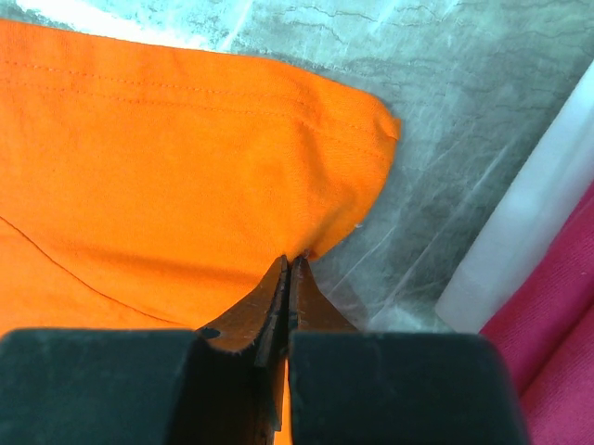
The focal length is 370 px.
The distance between the lens and point column 55, row 32 is 131 mm.
Going straight from point column 41, row 83 to point column 55, row 32 covers 19 mm.
In terms of distance to the camera, between point column 156, row 377 and point column 353, row 135 the larger belongs to point column 353, row 135.
The estimated distance from point column 525, row 237 to point column 353, row 135 is 70 mm.
Measured point to point, point column 246, row 219 and point column 156, row 377 are 118 mm apart.
Between point column 525, row 237 and point column 246, row 219, the one closer to the camera is point column 525, row 237.
